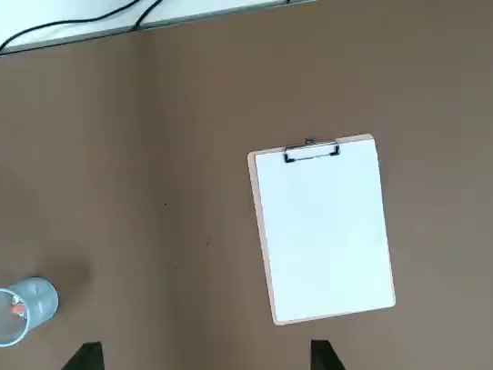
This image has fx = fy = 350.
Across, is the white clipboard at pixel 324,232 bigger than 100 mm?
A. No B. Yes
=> B.
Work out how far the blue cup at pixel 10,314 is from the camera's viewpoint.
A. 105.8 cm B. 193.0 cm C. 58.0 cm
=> C.
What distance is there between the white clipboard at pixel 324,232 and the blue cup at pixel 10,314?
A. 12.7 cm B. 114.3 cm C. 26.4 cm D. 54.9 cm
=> D.
